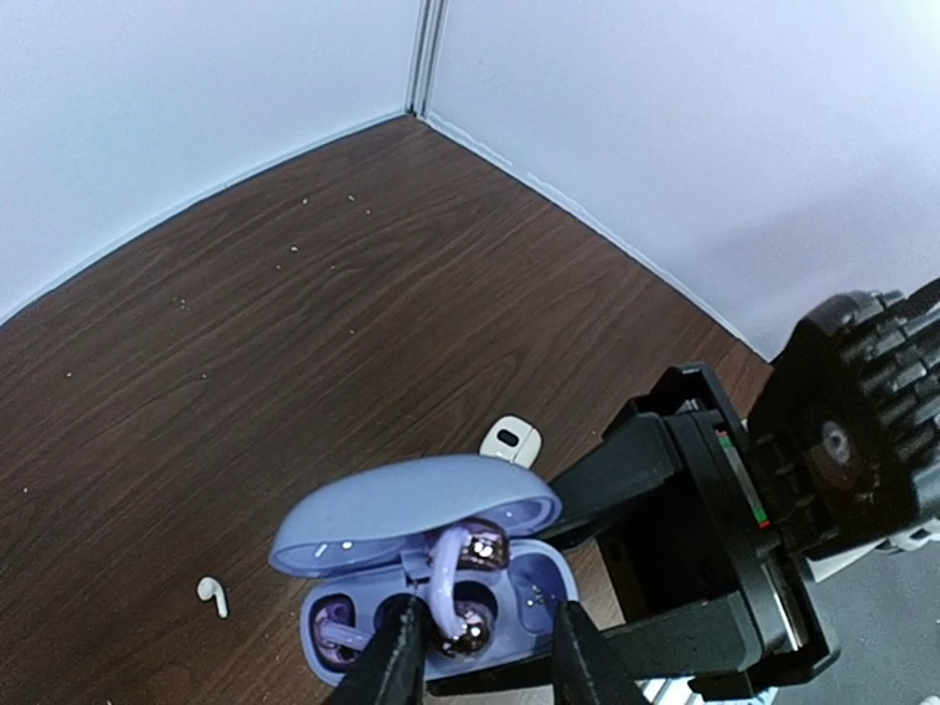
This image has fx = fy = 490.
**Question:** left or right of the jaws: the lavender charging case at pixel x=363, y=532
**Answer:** left

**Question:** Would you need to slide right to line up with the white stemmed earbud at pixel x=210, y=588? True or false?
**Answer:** false

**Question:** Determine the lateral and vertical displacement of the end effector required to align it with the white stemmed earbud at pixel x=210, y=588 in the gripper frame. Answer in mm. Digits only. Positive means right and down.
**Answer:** -206, 190

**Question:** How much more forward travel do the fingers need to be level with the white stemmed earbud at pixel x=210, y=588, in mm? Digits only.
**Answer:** 147

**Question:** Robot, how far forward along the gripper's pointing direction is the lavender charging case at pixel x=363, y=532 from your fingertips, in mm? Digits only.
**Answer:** 7

